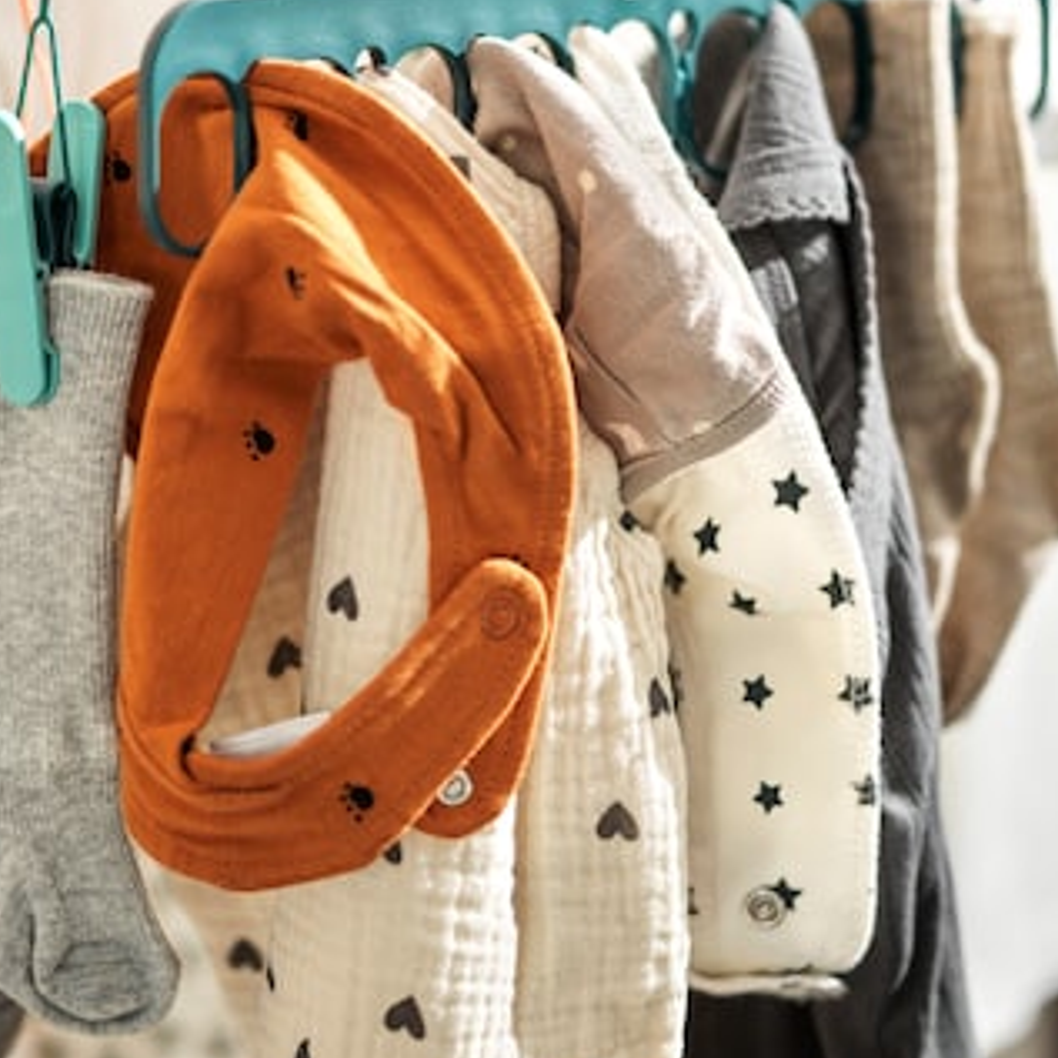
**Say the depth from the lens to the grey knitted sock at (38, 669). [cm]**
I'd say 84.9 centimetres.

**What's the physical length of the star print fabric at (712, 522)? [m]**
Estimated 0.216 metres.

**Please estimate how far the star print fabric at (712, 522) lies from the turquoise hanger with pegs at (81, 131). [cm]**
About 16.3 centimetres apart.

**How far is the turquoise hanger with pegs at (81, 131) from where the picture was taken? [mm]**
853 millimetres, roughly.

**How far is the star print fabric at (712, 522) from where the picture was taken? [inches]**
Depth: 34.6 inches.

